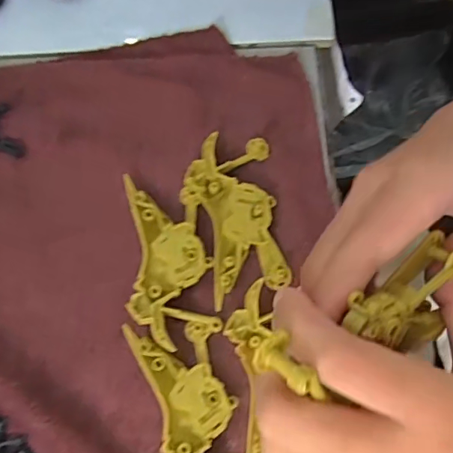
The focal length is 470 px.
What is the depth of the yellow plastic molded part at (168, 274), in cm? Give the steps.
Opposite edges: (125, 175), (174, 351)
Actual size ~ 11.0 cm
Apparent size = sqrt((174 - 125)**2 + (351 - 175)**2) = 183 px
Depth = focal length * actual size / apparent size = 470 * 11.0 / 183 = 28.3 cm
